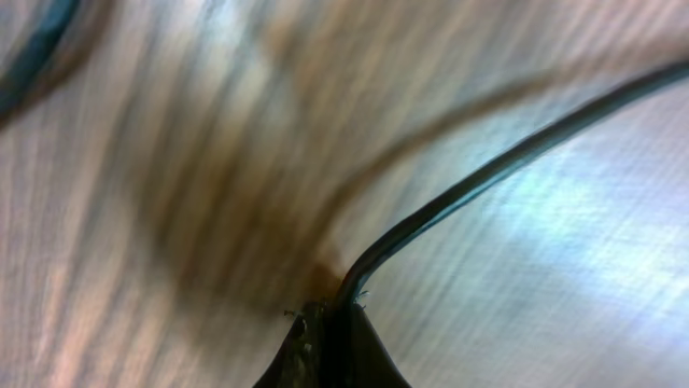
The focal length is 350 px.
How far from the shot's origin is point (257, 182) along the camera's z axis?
8.8 cm

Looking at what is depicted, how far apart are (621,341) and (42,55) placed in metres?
0.179

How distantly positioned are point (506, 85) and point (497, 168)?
20 mm

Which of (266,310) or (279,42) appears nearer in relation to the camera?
(279,42)

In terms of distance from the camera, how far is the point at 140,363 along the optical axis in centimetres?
10.7

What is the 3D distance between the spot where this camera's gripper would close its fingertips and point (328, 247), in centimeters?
2.0

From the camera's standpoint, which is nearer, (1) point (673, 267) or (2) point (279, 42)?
(2) point (279, 42)

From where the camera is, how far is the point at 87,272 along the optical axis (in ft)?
0.309

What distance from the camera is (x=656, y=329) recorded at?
112 millimetres

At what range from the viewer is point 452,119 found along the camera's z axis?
8.4cm

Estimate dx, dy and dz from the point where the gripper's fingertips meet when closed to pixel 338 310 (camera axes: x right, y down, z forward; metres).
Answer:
(0.000, -0.006, -0.009)

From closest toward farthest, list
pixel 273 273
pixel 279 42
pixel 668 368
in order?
pixel 279 42
pixel 273 273
pixel 668 368

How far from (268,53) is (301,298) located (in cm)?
6.6

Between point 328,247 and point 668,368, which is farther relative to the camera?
point 668,368

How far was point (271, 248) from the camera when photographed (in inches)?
3.72

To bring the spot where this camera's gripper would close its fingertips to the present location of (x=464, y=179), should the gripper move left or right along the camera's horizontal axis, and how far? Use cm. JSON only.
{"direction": "right", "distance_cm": 3.2}

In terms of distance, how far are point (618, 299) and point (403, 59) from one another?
99 millimetres

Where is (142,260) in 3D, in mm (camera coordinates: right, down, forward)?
(-54, 18, 94)

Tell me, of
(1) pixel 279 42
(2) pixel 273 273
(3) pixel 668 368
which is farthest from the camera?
(3) pixel 668 368

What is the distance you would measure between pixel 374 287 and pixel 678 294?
0.312 feet

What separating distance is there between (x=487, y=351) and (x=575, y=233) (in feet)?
0.152

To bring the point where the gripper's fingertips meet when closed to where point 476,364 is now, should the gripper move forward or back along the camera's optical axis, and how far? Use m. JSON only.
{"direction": "forward", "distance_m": 0.019}

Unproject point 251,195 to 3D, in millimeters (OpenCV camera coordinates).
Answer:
(-23, 1, 89)

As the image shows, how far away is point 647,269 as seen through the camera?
0.103m

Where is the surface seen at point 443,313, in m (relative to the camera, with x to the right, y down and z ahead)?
(0.031, 0.036, 0.105)

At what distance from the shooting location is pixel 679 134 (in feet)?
0.289

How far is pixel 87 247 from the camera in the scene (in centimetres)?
9.2
